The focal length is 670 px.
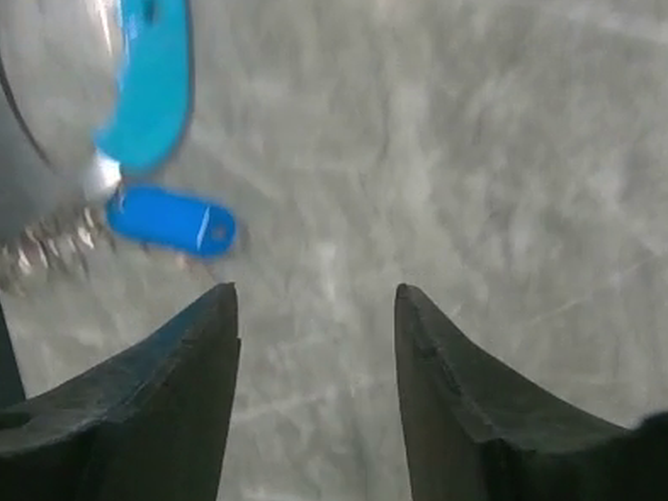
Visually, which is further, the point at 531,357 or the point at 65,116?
the point at 531,357

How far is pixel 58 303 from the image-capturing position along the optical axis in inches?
10.58

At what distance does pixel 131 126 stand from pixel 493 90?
141 mm

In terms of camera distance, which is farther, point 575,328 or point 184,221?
point 575,328

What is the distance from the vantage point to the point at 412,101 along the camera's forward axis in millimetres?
258

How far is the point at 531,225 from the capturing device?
0.268 m

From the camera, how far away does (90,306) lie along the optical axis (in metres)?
0.269

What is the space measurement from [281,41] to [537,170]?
0.370 feet

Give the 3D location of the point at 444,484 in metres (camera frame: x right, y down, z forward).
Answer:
(0.014, 0.029, 0.084)

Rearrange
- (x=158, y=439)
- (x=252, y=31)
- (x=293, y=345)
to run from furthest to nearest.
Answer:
1. (x=293, y=345)
2. (x=252, y=31)
3. (x=158, y=439)

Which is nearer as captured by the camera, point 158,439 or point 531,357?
point 158,439

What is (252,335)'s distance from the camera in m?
0.273

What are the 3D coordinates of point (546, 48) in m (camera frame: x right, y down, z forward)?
(0.083, -0.079, 0.256)

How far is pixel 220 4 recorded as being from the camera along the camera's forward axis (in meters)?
0.250

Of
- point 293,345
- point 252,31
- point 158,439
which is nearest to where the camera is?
point 158,439

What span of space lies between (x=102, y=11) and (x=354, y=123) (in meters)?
0.105

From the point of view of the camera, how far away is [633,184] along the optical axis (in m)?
0.266

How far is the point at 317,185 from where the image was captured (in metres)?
0.263

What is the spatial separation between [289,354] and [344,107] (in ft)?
0.332

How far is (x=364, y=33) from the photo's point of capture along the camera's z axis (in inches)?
9.96

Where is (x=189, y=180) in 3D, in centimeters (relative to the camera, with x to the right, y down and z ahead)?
(-5.7, -2.7, 26.1)

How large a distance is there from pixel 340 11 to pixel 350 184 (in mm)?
67

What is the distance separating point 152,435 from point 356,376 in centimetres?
19.5
